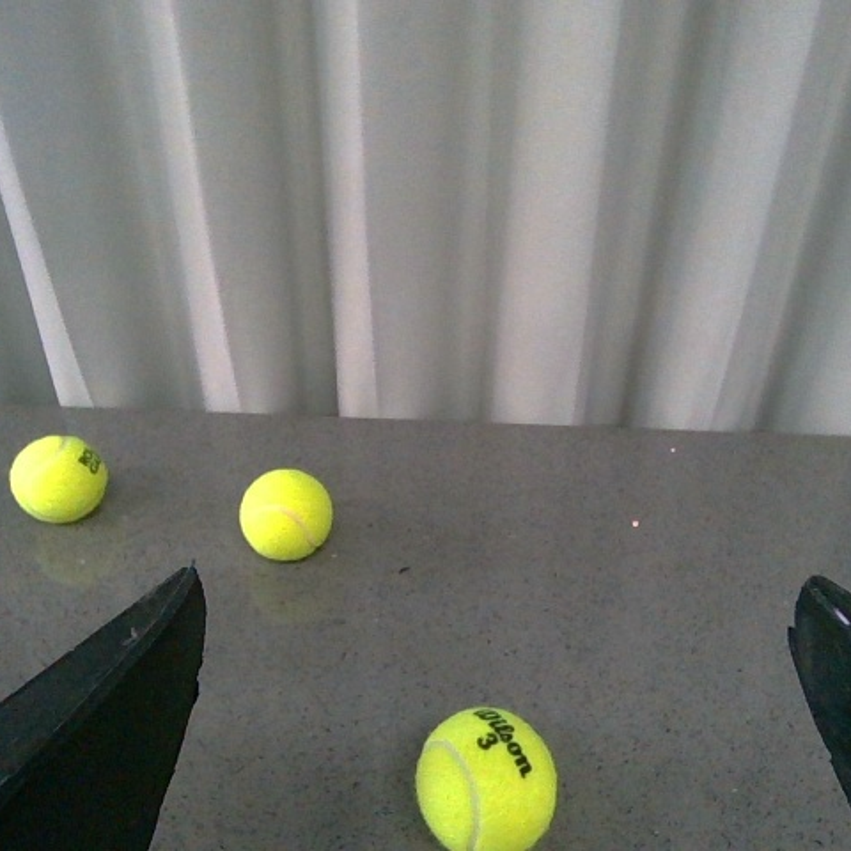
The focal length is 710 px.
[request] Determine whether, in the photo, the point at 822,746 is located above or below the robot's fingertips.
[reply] The point at 822,746 appears below the robot's fingertips in the photo.
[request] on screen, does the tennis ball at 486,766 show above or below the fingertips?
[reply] In the 2D image, the tennis ball at 486,766 is below the fingertips.
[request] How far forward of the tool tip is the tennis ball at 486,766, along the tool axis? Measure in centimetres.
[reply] Close to 12.4 centimetres.
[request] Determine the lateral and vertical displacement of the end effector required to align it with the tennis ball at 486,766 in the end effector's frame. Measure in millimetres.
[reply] To line the gripper up with the tennis ball at 486,766 in its own frame, it should move 17 millimetres right and 220 millimetres down.
